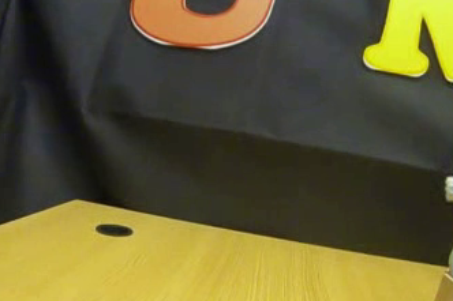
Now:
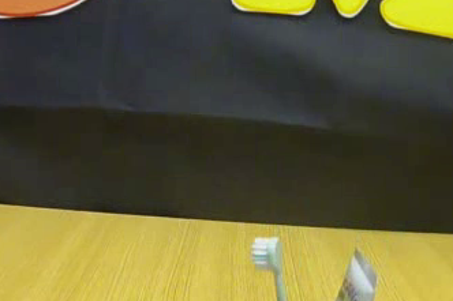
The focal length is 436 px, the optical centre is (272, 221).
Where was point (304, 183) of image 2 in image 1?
[409, 217]
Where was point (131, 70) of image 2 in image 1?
[277, 105]
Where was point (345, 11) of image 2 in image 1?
[450, 77]
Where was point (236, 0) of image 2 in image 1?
[367, 60]
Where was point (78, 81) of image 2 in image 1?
[228, 108]
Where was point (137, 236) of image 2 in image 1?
[263, 246]
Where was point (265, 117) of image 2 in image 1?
[383, 157]
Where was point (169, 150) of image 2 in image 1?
[299, 177]
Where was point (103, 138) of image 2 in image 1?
[241, 160]
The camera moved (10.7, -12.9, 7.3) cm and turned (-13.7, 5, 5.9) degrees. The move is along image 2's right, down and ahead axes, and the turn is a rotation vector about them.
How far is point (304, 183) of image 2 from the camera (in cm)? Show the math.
Match in image 1: (409, 217)
Lens distortion: too large to triangulate
Depth by eye ~ 60.2 cm
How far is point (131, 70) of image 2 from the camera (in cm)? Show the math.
Match in image 1: (277, 105)
Lens distortion: too large to triangulate
Depth by eye ~ 51.5 cm
